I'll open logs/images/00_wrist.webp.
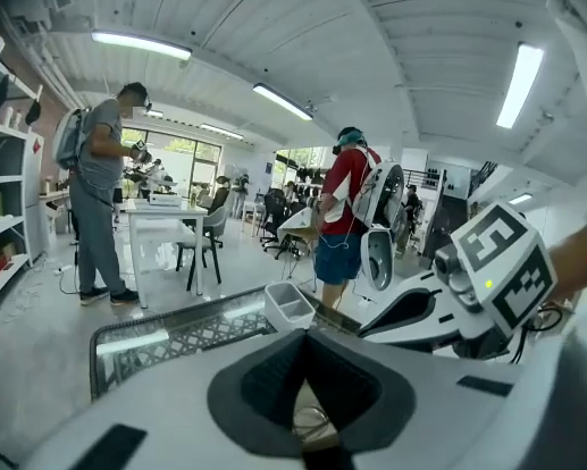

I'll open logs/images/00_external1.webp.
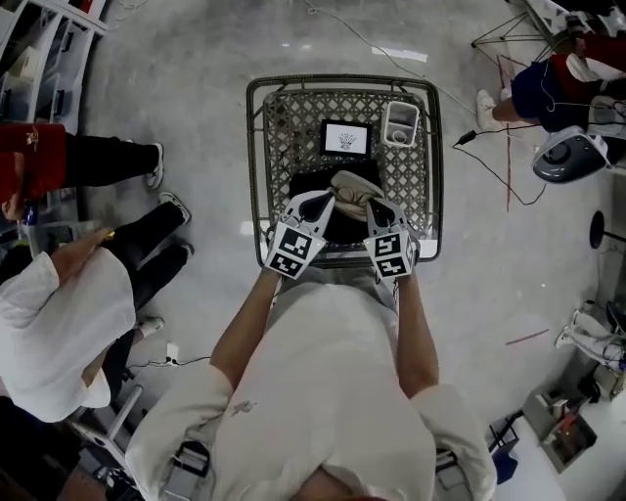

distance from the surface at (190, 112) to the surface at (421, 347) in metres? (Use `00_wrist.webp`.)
4.85 m
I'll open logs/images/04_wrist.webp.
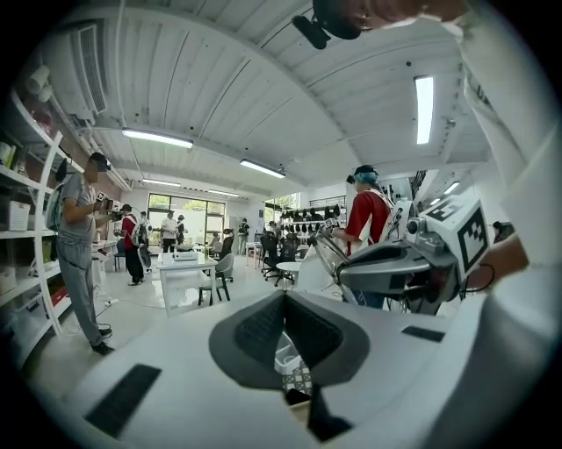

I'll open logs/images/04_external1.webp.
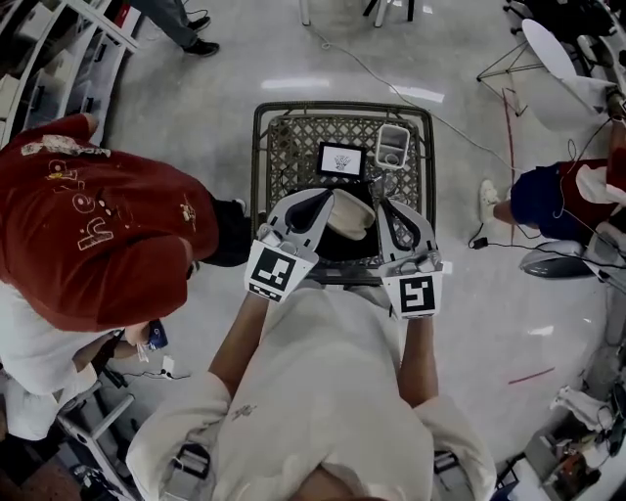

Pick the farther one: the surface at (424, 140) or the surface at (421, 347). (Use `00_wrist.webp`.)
The surface at (424, 140)
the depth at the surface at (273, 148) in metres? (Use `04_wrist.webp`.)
2.55 m
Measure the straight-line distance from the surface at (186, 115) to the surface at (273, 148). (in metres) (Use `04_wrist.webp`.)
1.73 m
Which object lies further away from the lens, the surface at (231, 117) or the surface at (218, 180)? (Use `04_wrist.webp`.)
The surface at (218, 180)
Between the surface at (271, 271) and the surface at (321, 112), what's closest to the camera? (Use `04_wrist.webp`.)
The surface at (321, 112)
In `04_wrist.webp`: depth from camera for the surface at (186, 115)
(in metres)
1.45 m
